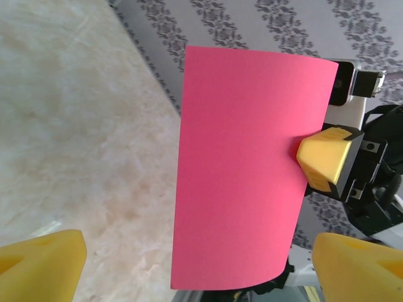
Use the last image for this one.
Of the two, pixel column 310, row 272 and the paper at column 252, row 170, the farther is pixel column 310, row 272.
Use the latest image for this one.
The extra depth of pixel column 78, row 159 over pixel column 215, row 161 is 217 mm.
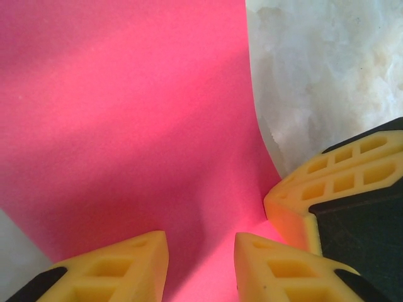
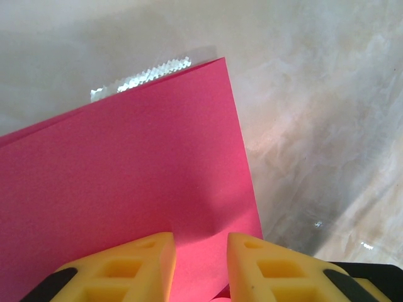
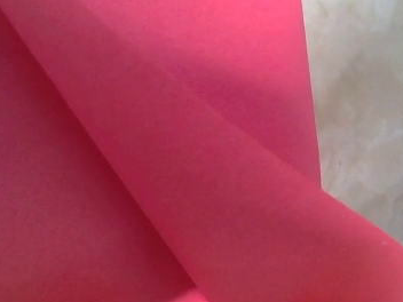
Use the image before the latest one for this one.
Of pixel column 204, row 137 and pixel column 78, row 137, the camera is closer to pixel column 78, row 137.
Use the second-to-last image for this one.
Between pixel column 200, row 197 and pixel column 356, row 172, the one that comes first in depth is pixel column 200, row 197.
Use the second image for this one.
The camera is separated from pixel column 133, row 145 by 87 mm.
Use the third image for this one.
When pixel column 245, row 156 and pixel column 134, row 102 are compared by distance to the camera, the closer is pixel column 134, row 102.
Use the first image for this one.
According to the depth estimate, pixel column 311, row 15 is 583 mm from the camera.
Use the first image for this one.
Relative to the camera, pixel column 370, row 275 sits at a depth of 64 mm.
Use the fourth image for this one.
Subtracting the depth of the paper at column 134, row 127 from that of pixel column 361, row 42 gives 52 mm.
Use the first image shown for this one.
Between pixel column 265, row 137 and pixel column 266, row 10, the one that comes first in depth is pixel column 265, row 137.
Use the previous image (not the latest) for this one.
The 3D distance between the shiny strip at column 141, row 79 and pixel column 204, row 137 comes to 29 mm.
